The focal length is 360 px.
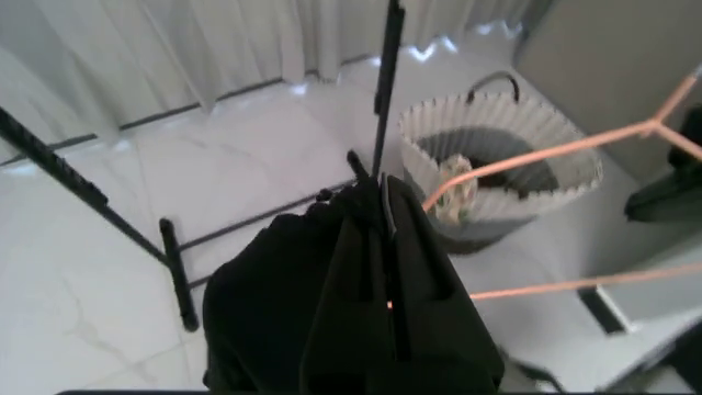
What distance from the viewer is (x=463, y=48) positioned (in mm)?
1789

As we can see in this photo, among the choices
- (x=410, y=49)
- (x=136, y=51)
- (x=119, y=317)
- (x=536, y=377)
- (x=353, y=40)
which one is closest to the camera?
(x=536, y=377)

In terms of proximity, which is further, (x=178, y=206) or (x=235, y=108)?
(x=235, y=108)

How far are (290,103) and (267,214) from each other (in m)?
0.55

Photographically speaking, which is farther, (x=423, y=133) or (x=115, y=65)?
(x=115, y=65)

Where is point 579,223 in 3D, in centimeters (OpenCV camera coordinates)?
(85.8, 8.8, 132.6)

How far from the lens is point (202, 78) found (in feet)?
4.59

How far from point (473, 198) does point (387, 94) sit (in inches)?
12.79

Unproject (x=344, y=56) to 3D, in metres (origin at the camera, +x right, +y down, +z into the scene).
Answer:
(-0.023, -0.662, 1.646)

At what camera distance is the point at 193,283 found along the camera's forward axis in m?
1.15

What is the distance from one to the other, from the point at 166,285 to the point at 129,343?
7.46 inches

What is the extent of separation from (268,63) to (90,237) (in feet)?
3.11

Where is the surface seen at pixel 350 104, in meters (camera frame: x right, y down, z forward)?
(0.003, -0.419, 1.577)

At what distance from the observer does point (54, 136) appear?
4.401ft

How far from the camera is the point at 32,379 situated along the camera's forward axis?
1.00 m

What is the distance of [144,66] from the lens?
1.30 m

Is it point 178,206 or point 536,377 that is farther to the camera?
point 178,206

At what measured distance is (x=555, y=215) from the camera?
1.34 meters

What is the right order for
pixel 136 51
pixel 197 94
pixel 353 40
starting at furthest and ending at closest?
pixel 353 40 → pixel 197 94 → pixel 136 51

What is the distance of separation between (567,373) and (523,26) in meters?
1.64

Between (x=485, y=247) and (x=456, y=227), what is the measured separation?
0.757ft

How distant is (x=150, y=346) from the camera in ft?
3.48

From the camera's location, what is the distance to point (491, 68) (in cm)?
173.0
